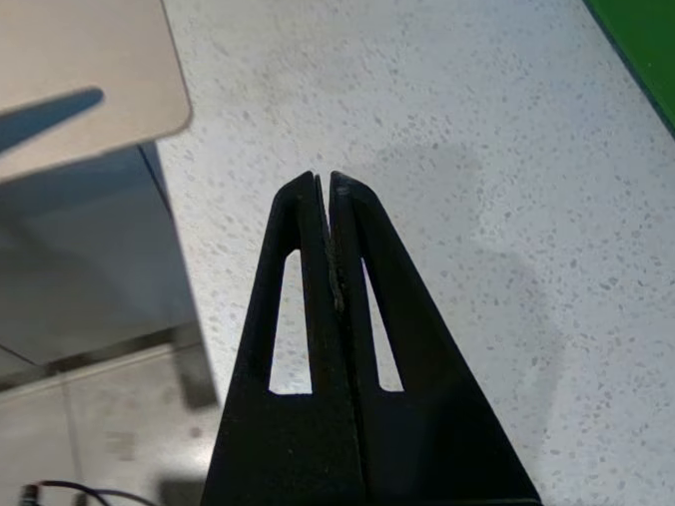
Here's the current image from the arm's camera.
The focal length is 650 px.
From where this photo was taken, how far away is the surface at x=456, y=257, in m? Number only. Answer: 0.363
Determine whether the surface at x=512, y=359 is located at a distance greater than 0.2 m from the camera. Answer: yes
How far away does the surface at x=182, y=406 sit from the point where this was shot, in m? Number only. Answer: 1.132
Find the depth of the surface at x=533, y=46. [m] Number only. Answer: 0.415
Can you tell how far the surface at x=512, y=155 is from the camera, in m? Number only. Answer: 0.387
Given 0.2 m, is the surface at x=580, y=206 nearer the camera than that? Answer: no
From the camera, how far is the surface at x=589, y=199, in m? Number only. Answer: 0.379
